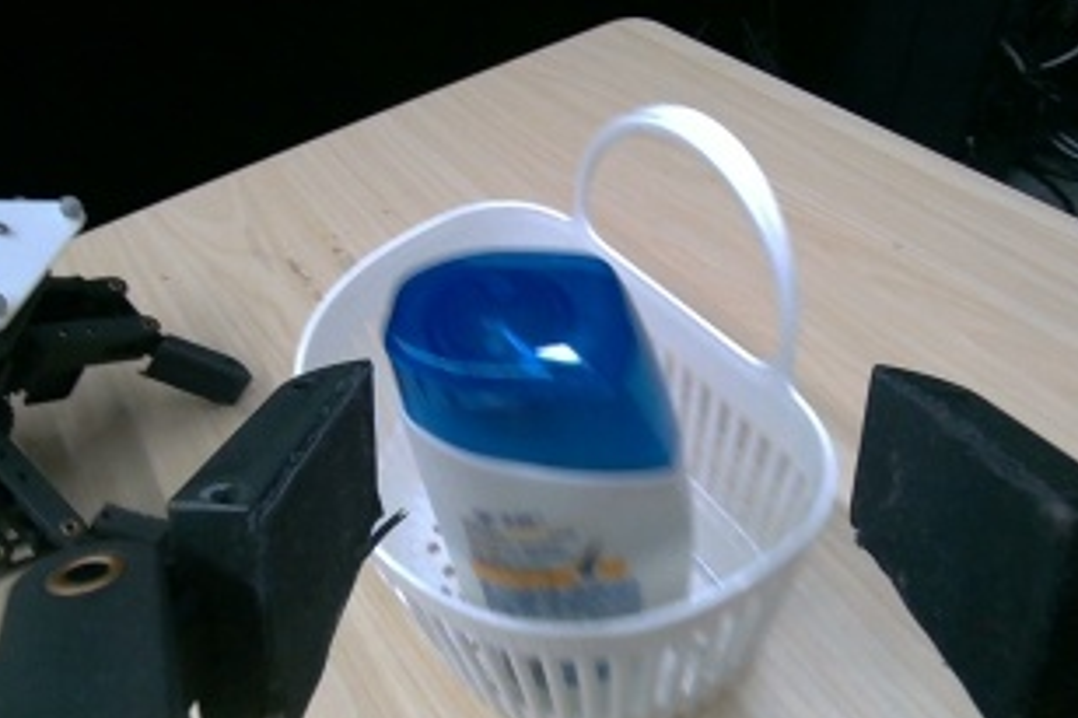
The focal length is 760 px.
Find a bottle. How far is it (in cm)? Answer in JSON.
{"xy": [540, 422], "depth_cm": 13.2}
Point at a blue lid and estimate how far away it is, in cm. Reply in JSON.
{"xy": [523, 362], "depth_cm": 13.1}
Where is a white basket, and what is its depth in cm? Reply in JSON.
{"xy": [607, 677], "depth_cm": 18.8}
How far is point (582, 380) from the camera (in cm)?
12.9
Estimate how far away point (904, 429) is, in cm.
9.0
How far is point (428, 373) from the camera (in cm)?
13.0
